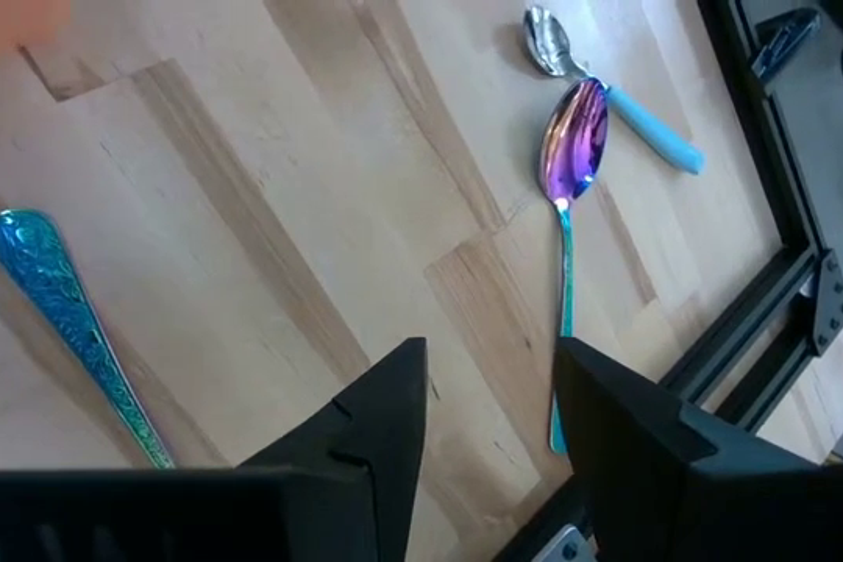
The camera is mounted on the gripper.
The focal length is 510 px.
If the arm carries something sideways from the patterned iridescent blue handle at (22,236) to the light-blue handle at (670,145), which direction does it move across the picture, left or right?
Right
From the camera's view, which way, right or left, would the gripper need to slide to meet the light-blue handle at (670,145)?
Right
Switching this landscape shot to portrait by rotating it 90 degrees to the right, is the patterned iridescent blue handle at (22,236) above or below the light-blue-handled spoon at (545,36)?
Above
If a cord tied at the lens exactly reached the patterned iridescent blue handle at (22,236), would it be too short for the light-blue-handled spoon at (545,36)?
Yes
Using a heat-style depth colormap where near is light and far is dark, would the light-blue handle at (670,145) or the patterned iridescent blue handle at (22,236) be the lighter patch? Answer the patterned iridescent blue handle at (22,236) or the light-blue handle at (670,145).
The patterned iridescent blue handle
